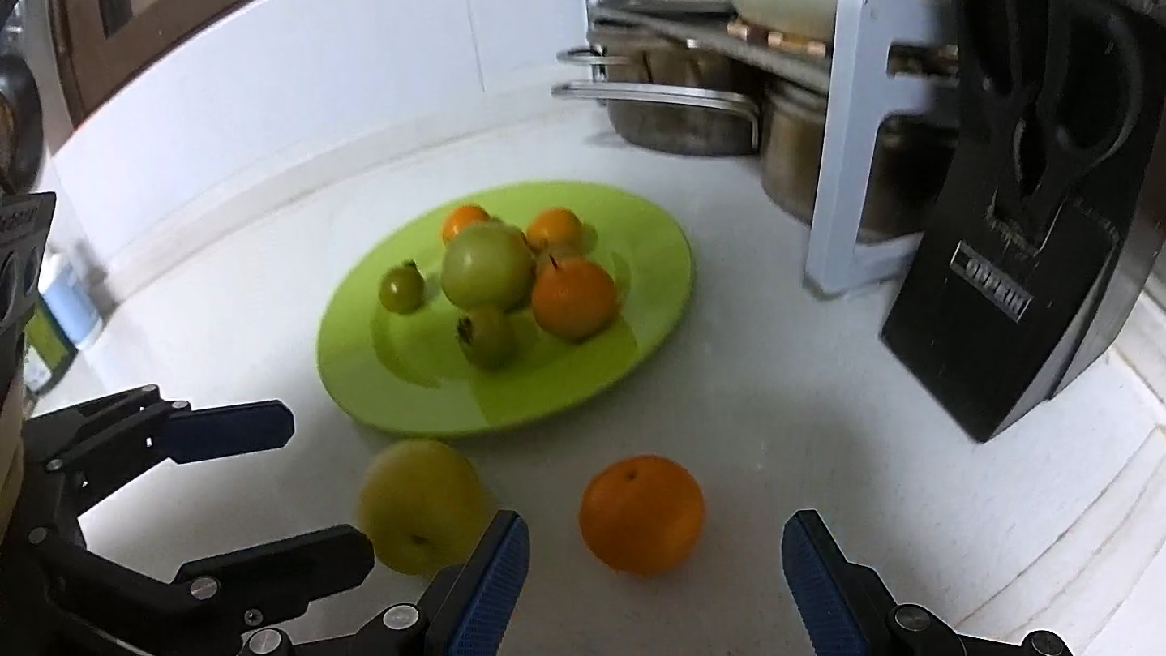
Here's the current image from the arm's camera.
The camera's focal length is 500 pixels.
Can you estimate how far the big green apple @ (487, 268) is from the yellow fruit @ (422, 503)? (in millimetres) Approx. 131 mm
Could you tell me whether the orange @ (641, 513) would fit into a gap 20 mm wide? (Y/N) N
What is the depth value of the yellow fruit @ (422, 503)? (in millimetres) Approx. 147 mm
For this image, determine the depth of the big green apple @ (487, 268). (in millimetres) Approx. 235 mm
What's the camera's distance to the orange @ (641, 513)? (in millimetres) Approx. 153 mm
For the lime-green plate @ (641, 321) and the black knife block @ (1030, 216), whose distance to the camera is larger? The lime-green plate
